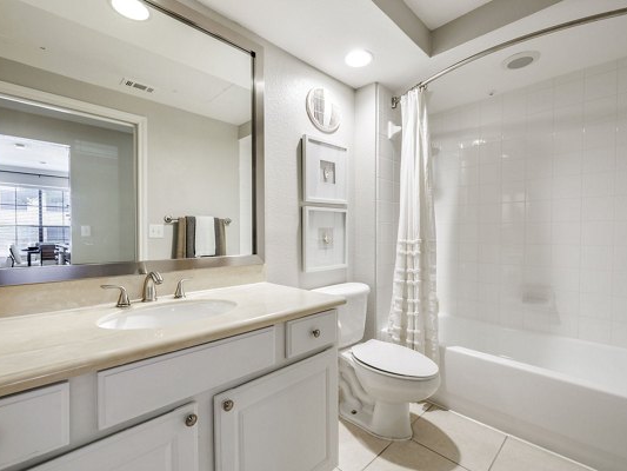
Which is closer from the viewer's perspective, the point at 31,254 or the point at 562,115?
the point at 31,254

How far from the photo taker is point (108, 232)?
3.72 feet

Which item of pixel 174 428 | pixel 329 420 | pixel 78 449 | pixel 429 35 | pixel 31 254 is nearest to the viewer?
pixel 78 449

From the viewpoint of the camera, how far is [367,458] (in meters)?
1.47

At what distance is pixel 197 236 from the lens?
136 centimetres

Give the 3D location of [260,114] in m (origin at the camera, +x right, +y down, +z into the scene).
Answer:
(-0.28, -0.63, 1.57)

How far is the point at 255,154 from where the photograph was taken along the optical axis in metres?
1.55

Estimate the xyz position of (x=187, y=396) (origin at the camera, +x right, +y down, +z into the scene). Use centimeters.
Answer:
(-33, 43, 80)

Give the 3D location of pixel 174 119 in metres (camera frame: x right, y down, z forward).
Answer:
(-0.60, -0.50, 1.31)

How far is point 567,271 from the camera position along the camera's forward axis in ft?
6.49

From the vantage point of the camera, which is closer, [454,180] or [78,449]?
[78,449]

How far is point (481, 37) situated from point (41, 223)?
2.15 meters

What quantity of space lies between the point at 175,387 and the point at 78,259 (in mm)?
646

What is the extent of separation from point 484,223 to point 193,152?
2165mm

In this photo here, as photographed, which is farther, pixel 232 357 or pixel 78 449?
pixel 232 357

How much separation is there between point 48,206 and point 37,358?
22.6 inches

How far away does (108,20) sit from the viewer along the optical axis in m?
1.14

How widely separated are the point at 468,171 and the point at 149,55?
229 cm

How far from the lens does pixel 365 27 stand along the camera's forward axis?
1524 millimetres

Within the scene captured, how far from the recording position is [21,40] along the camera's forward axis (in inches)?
38.4

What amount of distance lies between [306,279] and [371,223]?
608mm

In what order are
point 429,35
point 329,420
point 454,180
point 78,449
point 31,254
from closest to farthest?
point 78,449 → point 31,254 → point 329,420 → point 429,35 → point 454,180

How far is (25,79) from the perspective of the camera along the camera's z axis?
38.4 inches
